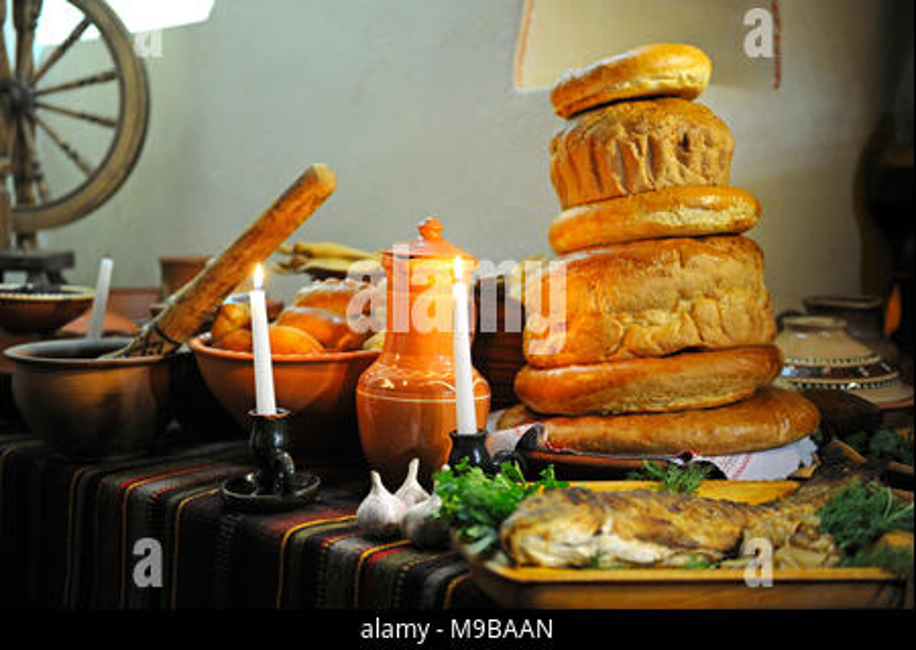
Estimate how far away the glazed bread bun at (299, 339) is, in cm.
110.0
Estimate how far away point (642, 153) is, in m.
1.15
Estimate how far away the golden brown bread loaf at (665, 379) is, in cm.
111.0
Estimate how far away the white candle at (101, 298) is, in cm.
136.8
